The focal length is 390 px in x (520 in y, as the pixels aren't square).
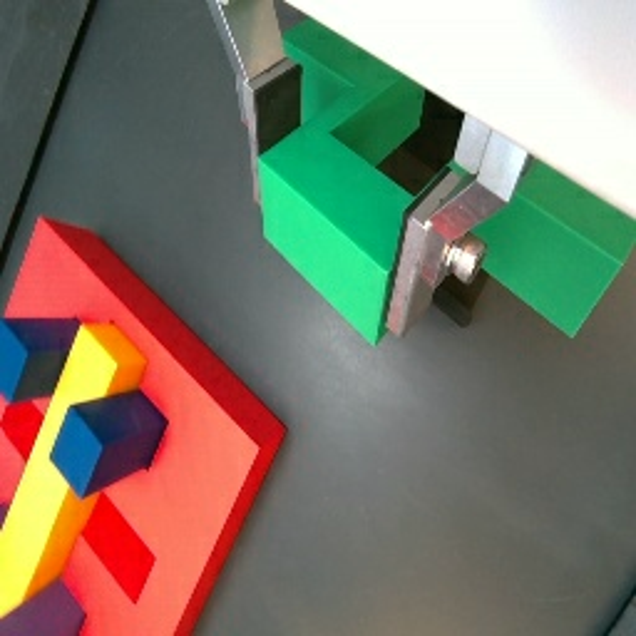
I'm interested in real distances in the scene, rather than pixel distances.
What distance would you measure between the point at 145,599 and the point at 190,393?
0.389 ft

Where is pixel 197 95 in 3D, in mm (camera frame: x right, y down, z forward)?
(-97, -144, 330)

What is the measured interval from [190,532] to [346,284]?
0.647ft

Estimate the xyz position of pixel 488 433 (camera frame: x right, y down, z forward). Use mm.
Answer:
(120, 57, 261)

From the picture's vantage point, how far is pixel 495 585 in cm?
25.8

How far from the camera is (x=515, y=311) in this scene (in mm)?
257

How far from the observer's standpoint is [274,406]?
307 mm

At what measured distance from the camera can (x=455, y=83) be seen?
7.3 centimetres

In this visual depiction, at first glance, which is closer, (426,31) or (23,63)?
(426,31)

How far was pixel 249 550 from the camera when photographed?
31.1 cm

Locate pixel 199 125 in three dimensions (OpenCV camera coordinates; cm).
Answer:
(-9.4, -12.5, 32.9)

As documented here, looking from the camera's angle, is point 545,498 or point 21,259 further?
point 21,259

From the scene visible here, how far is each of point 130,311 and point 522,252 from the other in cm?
25.3

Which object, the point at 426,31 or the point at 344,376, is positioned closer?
the point at 426,31

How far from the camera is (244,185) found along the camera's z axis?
12.45 inches

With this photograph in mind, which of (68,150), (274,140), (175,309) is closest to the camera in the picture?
(274,140)

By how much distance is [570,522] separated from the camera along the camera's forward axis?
0.246m

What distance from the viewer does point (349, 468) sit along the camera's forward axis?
289 mm

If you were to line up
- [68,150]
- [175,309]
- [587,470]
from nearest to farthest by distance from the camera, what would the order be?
1. [587,470]
2. [175,309]
3. [68,150]

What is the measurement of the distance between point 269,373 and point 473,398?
0.150m

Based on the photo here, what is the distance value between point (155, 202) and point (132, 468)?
0.174 m

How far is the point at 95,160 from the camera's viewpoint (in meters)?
0.362

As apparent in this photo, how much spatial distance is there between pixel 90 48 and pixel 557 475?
47.1 centimetres
